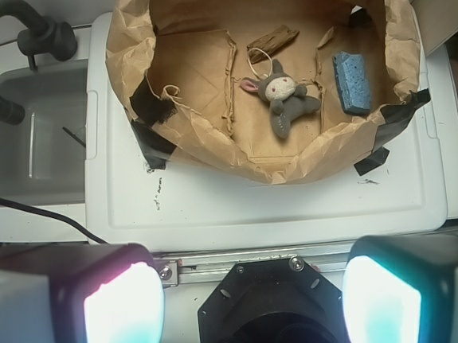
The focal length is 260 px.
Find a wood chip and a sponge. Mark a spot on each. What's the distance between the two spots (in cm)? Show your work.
Wood chip: pixel (273, 39), depth ≈ 28.0 cm
Sponge: pixel (353, 82), depth ≈ 26.3 cm
Gap in the image plane ≈ 9.5 cm
Depth gap = 28.0 − 26.3 = 1.7 cm
Total distance = √(gap in the image plane² + depth gap²) = √(9.5² + 1.7²) = 9.7 cm
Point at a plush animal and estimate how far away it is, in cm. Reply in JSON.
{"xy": [282, 95], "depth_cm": 25.5}
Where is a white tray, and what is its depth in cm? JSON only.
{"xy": [264, 209], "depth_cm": 27.2}
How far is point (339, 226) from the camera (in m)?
0.271
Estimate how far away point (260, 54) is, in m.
0.280
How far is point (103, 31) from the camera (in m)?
0.297
